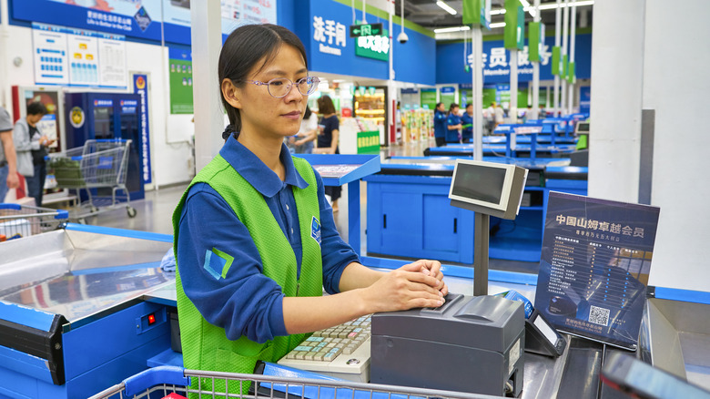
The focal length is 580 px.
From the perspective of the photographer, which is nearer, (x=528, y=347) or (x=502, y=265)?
(x=528, y=347)

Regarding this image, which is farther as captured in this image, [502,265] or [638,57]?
[502,265]

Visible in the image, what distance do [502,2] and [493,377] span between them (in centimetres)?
2464

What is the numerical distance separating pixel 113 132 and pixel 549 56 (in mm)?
21587

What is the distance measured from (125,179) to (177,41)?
12.8 ft

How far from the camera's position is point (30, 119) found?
757 centimetres

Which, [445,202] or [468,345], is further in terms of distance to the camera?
[445,202]

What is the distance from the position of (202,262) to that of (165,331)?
99cm

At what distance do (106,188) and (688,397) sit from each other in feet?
30.9

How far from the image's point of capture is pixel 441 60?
27.3 metres

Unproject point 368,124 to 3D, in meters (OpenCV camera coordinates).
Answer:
(0.28, -1.59, 12.34)

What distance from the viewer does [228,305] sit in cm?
123

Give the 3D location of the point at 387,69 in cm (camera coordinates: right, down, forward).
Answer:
(104, -416, 1869)

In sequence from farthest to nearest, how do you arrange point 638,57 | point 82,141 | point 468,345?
1. point 82,141
2. point 638,57
3. point 468,345

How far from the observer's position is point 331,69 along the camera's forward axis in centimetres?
1416

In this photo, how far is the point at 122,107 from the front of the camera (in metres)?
9.54

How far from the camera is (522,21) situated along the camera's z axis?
861cm

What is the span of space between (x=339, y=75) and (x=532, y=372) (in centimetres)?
1402

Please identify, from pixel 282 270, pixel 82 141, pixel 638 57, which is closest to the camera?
pixel 282 270

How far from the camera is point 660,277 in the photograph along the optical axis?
10.4 feet

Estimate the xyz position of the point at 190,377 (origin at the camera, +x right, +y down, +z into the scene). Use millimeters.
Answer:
(-347, 376, 1230)

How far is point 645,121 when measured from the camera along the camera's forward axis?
2992mm

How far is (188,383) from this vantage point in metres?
1.20
